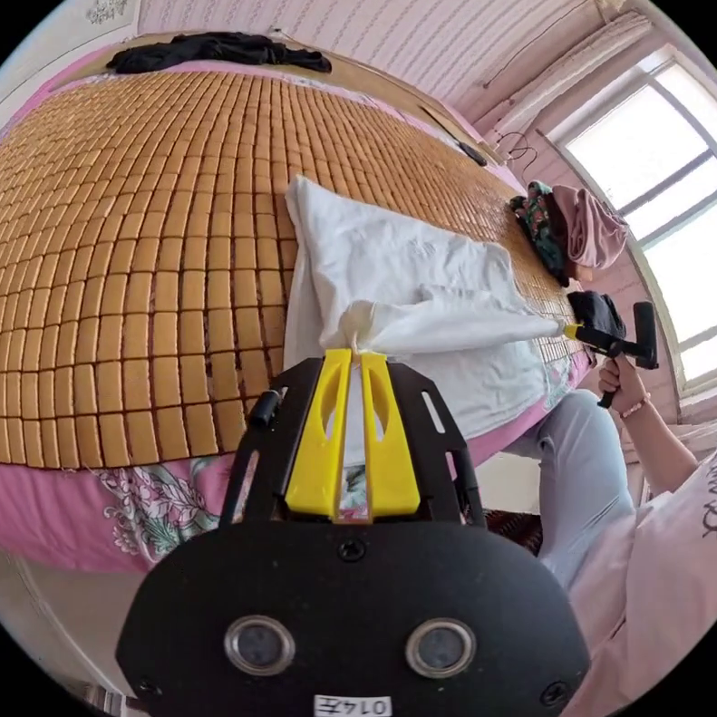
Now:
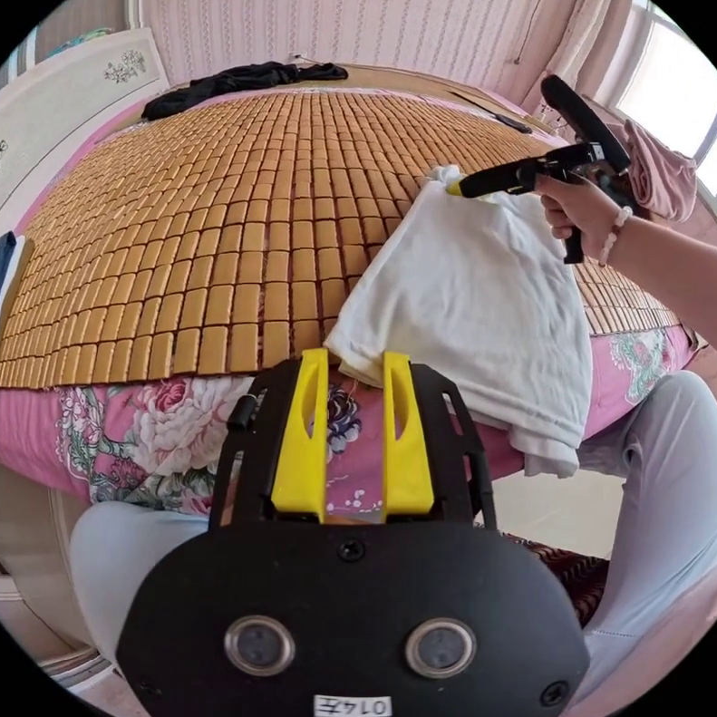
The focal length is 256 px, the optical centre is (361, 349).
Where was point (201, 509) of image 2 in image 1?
hidden
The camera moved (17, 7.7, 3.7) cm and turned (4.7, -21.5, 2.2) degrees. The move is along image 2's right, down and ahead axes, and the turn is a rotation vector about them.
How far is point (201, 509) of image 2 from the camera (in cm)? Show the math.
In image 1: hidden, so can't triangulate
Depth ≈ 15.6 cm
